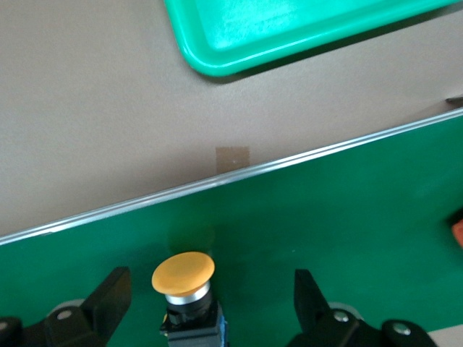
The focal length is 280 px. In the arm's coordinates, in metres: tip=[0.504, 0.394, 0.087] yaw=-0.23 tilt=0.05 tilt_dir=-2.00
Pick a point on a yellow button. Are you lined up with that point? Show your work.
Yellow button: at (181, 275)
Where the gripper would land: (216, 264)
Offset right in the image ≈ -0.020 m
Offset up in the image ≈ -0.003 m
Image right, in the arm's axes = (cos(yaw), sin(yaw)) = (cos(-0.23), sin(-0.23)) = (0.974, -0.228)
Image up, in the arm's axes = (-sin(yaw), cos(yaw)) = (0.228, 0.974)
Move = offset right × image right + offset up × image up = -0.020 × (0.974, -0.228) + (-0.003) × (0.228, 0.974) = (-0.020, 0.002) m
Goal = tip + move = (0.504, 0.394) + (-0.020, 0.002) = (0.484, 0.396) m
Length of the move = √((-0.020)² + 0.002²) = 0.02010 m
Lined up (within 0.02 m)? 0.02010 ≥ 0.02, so no
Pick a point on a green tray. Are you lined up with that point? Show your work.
Green tray: at (226, 36)
Where the gripper would land: (216, 264)
Offset right in the image ≈ 0.008 m
Offset up in the image ≈ 0.159 m
Image right, in the arm's axes = (cos(yaw), sin(yaw)) = (cos(-0.23), sin(-0.23)) = (0.974, -0.228)
Image up, in the arm's axes = (-sin(yaw), cos(yaw)) = (0.228, 0.974)
Move = offset right × image right + offset up × image up = 0.008 × (0.974, -0.228) + 0.159 × (0.228, 0.974) = (0.044, 0.153) m
Goal = tip + move = (0.504, 0.394) + (0.044, 0.153) = (0.548, 0.547) m
Length of the move = √(0.044² + 0.153²) = 0.159 m
Lined up (within 0.02 m)? 0.159 ≥ 0.02, so no
